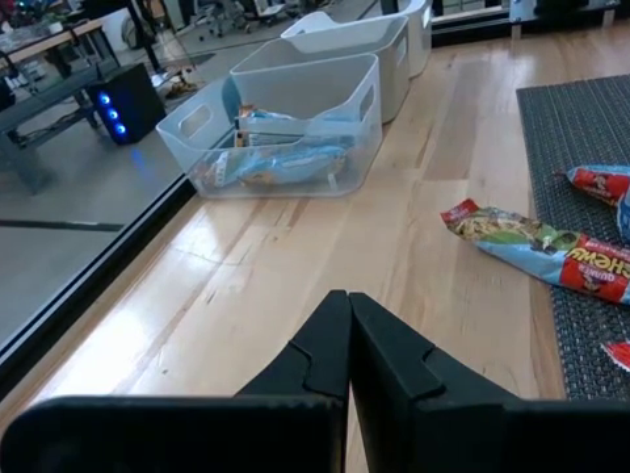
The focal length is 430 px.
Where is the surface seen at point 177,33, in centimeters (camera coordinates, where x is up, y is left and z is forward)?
(179.5, 121.5, 375.6)

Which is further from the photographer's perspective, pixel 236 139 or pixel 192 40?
pixel 192 40

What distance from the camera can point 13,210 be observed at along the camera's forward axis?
107.91 inches

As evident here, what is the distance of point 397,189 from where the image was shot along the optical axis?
0.35 metres

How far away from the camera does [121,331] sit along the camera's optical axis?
307 millimetres

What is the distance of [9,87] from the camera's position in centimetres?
273.3

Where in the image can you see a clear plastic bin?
(288, 120)

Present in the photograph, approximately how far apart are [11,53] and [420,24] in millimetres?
2520

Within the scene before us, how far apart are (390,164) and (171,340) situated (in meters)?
0.24

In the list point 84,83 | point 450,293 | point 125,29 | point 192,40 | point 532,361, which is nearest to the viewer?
point 532,361

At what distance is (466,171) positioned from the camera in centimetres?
35.1

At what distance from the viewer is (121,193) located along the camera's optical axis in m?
2.52

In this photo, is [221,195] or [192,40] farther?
[192,40]

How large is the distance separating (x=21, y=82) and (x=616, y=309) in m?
3.50

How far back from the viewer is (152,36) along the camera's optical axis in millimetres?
3501

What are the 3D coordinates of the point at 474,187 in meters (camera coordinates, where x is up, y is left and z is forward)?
(0.038, -0.124, 0.330)

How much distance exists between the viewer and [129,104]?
3.01 metres

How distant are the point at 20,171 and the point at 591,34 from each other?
131.73 inches
